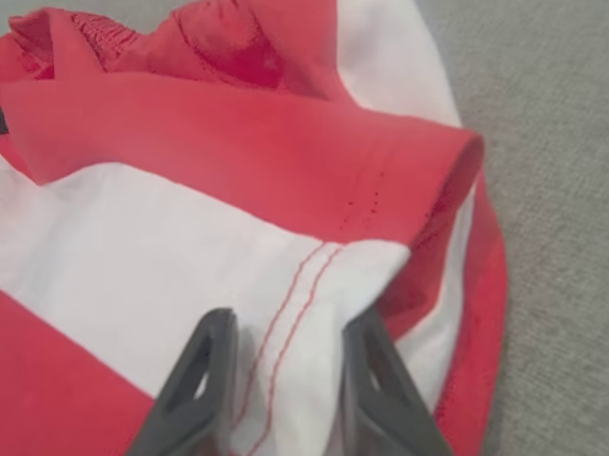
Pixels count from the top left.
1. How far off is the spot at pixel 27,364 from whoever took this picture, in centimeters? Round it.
approximately 12 cm
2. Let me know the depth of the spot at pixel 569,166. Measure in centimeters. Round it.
approximately 15 cm
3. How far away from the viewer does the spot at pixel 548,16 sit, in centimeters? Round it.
approximately 19 cm
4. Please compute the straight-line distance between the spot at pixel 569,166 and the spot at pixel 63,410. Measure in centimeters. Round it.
approximately 13 cm
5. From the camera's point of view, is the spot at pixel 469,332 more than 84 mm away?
yes
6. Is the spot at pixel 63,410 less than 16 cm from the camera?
yes
